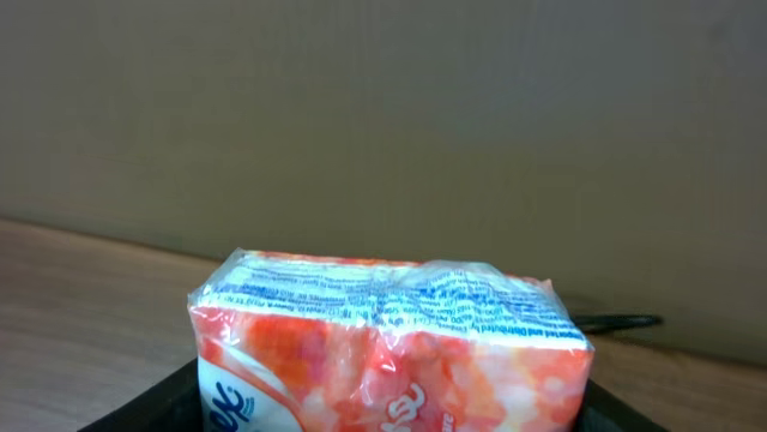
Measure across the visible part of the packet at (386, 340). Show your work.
True size ≈ 6.6 cm
Edge pixels: (197, 340), (586, 340)
Apparent size = 586 - 197 = 389 px
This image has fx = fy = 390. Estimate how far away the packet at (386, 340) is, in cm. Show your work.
Distance from the camera = focal length * true size / apparent size = 390 * 6.6 / 389 = 6.6 cm
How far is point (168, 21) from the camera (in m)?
0.23
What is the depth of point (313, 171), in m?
0.27
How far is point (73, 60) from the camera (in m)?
0.27
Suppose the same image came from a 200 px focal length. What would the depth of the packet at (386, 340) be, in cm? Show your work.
Distance from the camera = focal length * true size / apparent size = 200 * 6.6 / 389 = 3.4 cm
